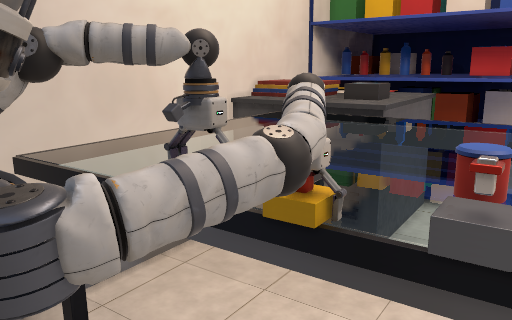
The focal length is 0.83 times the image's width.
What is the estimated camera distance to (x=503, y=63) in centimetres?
329.5

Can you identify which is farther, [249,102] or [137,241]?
[249,102]

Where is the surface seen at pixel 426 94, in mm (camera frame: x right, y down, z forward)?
(1253, -481, 3138)

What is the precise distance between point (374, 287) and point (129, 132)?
5.928ft

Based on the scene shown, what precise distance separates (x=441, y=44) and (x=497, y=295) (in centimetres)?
456.3

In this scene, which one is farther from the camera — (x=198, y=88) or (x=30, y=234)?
(x=198, y=88)

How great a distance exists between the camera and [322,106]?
25.61 inches

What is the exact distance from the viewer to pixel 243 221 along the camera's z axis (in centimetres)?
84.4

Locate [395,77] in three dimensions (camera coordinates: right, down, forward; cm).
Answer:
(112.3, -66.4, 343.7)

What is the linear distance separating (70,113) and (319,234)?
1629 mm

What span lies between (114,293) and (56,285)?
1.923 metres

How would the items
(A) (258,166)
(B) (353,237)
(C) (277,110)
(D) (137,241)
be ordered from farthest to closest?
(C) (277,110), (B) (353,237), (A) (258,166), (D) (137,241)

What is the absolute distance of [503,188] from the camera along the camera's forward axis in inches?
33.73

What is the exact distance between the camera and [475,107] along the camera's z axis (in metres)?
3.886

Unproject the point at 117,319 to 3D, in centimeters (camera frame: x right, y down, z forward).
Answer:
(-61.6, 70.9, 189.9)

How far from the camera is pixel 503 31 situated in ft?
13.953

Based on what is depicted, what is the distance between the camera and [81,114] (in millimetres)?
2048

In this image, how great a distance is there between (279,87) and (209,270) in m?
1.385

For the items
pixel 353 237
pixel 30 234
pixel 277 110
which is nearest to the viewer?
pixel 30 234

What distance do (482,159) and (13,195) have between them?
0.590 m

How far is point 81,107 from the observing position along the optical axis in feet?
6.705

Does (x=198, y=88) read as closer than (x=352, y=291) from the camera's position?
Yes

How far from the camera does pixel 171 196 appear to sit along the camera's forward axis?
41.0cm
